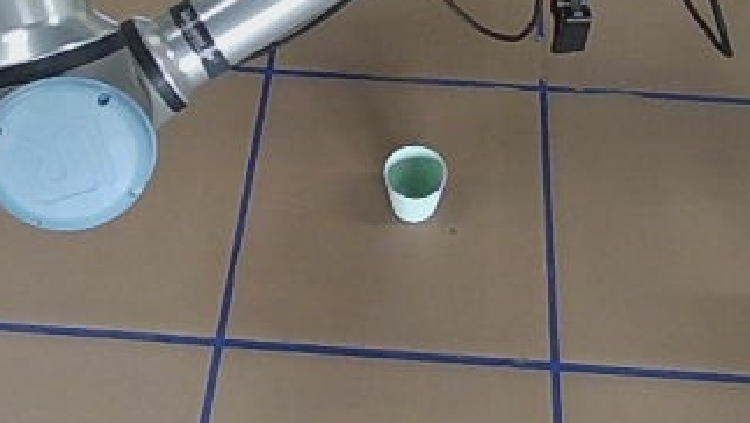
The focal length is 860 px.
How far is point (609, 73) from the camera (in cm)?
125.5
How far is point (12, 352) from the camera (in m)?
1.01
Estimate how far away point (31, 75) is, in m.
0.59
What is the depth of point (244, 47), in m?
0.79
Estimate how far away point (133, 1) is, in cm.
133.2
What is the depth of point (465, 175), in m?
1.15
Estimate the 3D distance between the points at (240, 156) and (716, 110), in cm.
67.1
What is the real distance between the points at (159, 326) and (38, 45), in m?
0.54
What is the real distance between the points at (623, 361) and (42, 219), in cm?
69.5
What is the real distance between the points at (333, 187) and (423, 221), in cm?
12.9
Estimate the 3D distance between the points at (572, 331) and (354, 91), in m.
0.44
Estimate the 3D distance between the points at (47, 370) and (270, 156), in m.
0.38
